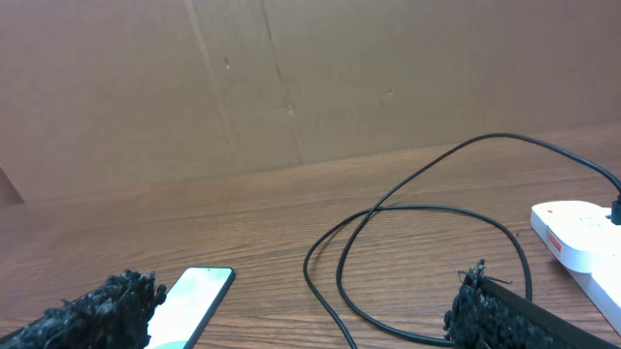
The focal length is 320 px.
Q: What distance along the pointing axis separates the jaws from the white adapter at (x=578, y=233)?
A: 15 cm.
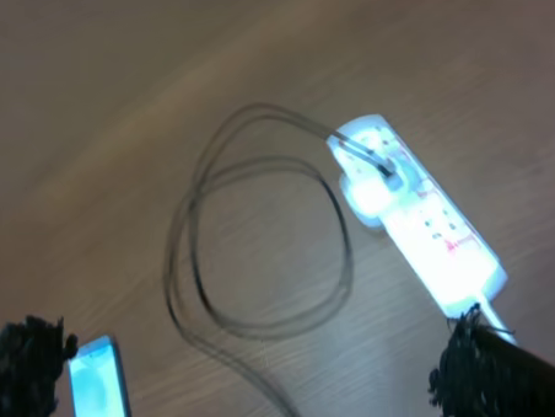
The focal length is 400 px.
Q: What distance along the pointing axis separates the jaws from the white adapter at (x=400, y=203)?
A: 26 cm.
